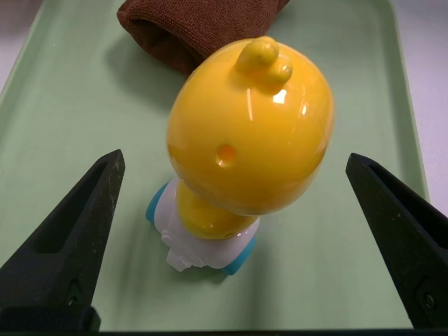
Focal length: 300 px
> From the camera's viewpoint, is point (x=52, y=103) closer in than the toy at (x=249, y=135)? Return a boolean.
false
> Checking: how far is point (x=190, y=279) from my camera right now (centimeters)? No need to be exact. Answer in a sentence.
The distance between the camera and point (x=190, y=279) comes out to 16 centimetres.
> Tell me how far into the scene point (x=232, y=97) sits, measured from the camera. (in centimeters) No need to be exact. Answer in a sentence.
From where the picture was taken, point (x=232, y=97) is about 7 centimetres away.
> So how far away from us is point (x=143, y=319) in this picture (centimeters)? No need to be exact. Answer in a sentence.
The distance between the camera and point (x=143, y=319) comes out to 15 centimetres.
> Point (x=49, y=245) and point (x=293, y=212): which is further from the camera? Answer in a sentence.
Comparing how far point (x=49, y=245) and point (x=293, y=212) are from the camera, the farther is point (x=293, y=212).
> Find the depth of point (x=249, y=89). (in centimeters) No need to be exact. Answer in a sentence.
Seen from the camera, point (x=249, y=89) lies at a depth of 7 centimetres.
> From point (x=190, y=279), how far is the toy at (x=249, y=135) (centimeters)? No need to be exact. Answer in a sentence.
Between point (x=190, y=279) and the toy at (x=249, y=135), the distance is 12 centimetres.
